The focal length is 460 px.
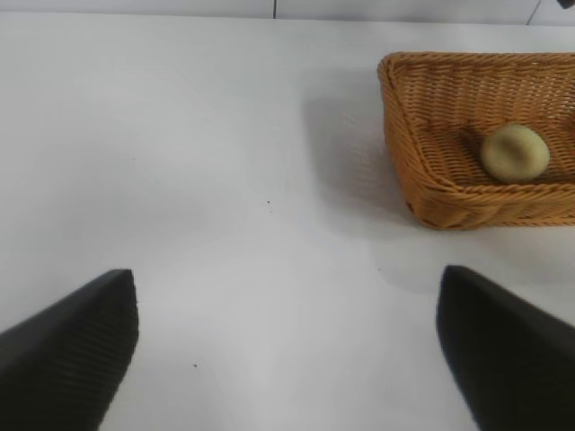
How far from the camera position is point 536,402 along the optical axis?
0.266ft

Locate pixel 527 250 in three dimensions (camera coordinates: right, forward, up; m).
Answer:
(0.217, 0.431, -0.044)

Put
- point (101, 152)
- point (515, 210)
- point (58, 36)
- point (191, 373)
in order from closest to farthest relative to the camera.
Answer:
point (191, 373) → point (515, 210) → point (101, 152) → point (58, 36)

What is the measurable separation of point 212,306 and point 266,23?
44.1cm

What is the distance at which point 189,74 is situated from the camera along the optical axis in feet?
1.85

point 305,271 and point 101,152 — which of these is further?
point 101,152

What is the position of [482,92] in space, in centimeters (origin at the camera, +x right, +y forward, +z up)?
(20.7, 50.9, 12.2)

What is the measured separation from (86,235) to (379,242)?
0.849ft

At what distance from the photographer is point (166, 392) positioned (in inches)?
12.81

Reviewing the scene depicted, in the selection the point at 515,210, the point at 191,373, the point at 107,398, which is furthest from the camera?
the point at 515,210

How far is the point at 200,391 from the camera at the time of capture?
0.33 metres

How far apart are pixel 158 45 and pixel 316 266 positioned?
376 mm

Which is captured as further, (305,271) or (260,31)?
(260,31)

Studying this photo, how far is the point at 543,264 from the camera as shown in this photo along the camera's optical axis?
422 millimetres

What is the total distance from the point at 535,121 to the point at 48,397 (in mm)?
572

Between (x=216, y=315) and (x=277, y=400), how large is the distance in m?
0.08

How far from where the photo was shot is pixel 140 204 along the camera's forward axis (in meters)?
0.43

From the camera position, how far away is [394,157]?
44.7 centimetres

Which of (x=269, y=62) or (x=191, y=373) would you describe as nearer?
(x=191, y=373)

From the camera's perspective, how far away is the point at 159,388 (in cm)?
32.7

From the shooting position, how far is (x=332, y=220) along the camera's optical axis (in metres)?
0.44

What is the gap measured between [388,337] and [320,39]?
0.43 metres

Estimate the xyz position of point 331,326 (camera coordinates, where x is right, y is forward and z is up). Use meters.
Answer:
(0.031, 0.368, -0.097)
